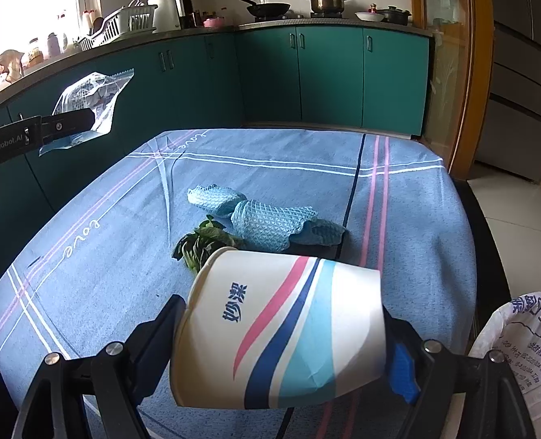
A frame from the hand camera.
Prompt: Estimate how far from the lens the spot at (x=340, y=62) is.
Response: 132.8 cm

Prompt: What's the z-distance of the spot at (x=357, y=61) from the camera?
Response: 128.5 cm

Prompt: Is the spot at (x=365, y=73) nearer the camera than the spot at (x=453, y=51) is?
Response: no

Prompt: is the spot at (x=170, y=357) behind the spot at (x=176, y=127) depth-wise
Response: no

Prompt: Can you measure the spot at (x=340, y=62) to the spot at (x=453, y=51)?
Response: 74.6 cm

Prompt: Does the spot at (x=349, y=421) lie beyond 20 cm of the camera?
Response: no

Prompt: How far do you reckon the spot at (x=170, y=357) is from the spot at (x=365, y=73)?
Response: 170.8 cm

